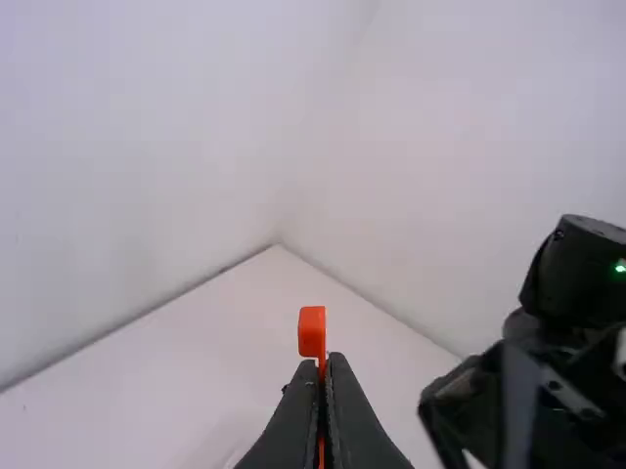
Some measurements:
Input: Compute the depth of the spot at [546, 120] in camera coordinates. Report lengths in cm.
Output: Its depth is about 77.6 cm.
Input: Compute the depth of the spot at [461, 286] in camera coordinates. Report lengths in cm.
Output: Its depth is about 91.7 cm.
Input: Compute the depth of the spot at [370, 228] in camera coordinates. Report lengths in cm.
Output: Its depth is about 97.1 cm.
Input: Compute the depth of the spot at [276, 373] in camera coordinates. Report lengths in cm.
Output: Its depth is about 65.0 cm.
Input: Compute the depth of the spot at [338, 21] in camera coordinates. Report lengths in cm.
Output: Its depth is about 73.3 cm.
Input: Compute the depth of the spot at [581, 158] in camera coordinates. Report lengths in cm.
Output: Its depth is about 76.9 cm.
